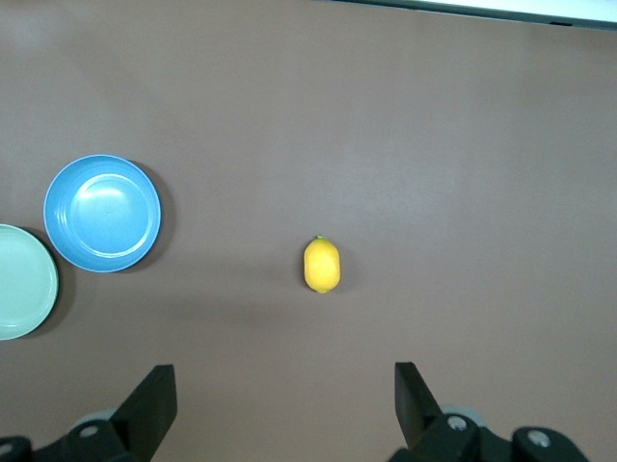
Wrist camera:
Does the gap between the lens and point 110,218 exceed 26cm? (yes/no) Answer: Yes.
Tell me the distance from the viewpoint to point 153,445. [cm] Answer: Approx. 12.9cm.
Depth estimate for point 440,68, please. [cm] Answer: Approx. 62.6cm.
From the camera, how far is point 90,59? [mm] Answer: Approx. 636mm.
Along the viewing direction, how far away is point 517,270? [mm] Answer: Approx. 635mm.
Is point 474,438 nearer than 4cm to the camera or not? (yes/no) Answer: No.
